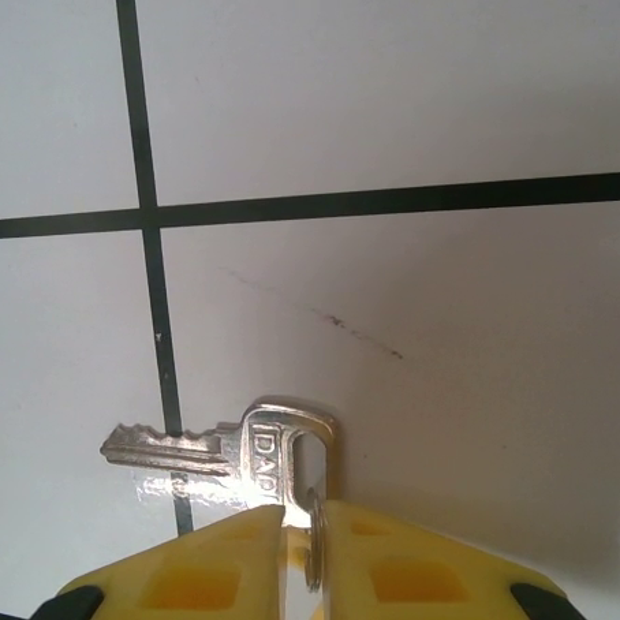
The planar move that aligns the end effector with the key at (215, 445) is 1.8 cm left and 0.3 cm up.
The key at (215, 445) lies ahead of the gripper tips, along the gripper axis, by 1.9 cm.
